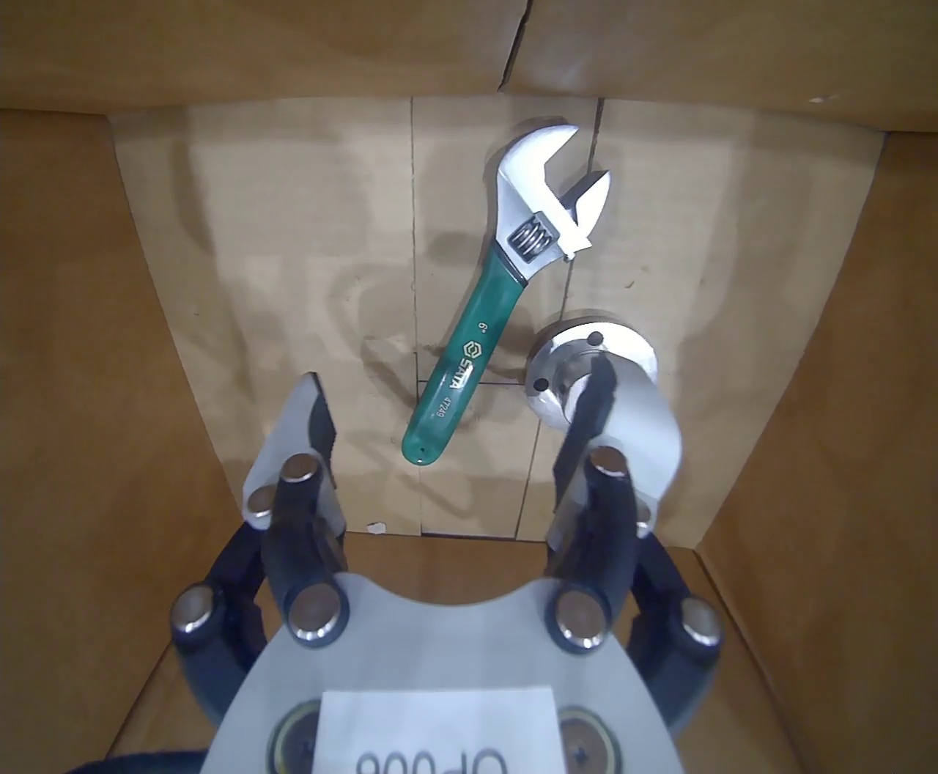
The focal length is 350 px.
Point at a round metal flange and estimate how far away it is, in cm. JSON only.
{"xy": [565, 350], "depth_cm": 14.6}
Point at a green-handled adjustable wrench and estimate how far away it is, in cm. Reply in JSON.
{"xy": [538, 226], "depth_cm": 12.4}
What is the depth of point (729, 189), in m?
0.119
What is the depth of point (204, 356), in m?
0.167
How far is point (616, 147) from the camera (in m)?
0.116
